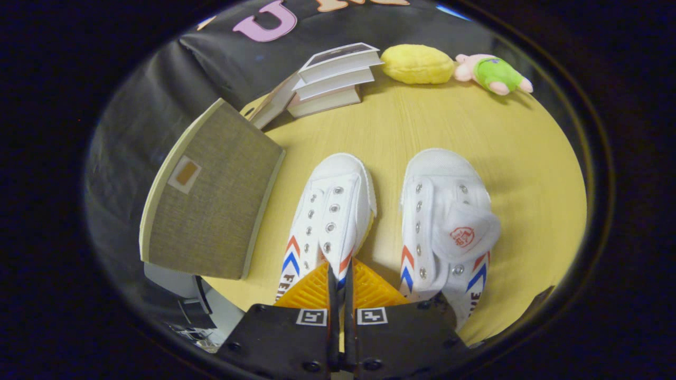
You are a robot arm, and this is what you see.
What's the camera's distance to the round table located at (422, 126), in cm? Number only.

22.2

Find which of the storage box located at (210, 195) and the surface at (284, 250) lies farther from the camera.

surface at (284, 250)

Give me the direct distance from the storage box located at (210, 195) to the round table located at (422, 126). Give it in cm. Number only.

31.9

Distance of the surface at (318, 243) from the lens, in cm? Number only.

13.9

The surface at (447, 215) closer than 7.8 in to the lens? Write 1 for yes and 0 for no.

1

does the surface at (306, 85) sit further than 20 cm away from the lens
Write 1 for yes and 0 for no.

1

